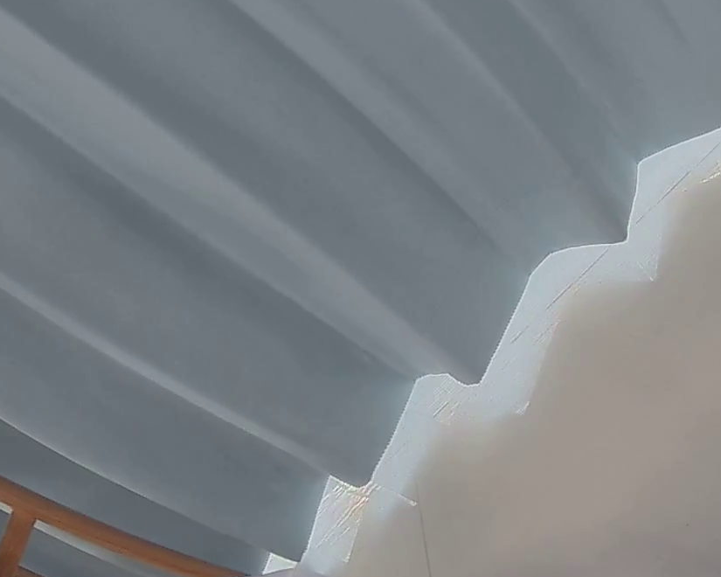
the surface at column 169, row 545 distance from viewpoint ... 611 mm
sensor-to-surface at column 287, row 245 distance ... 403 mm
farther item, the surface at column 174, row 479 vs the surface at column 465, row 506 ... the surface at column 174, row 479
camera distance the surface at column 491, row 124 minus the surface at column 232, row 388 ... -89 mm
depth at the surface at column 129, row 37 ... 369 mm
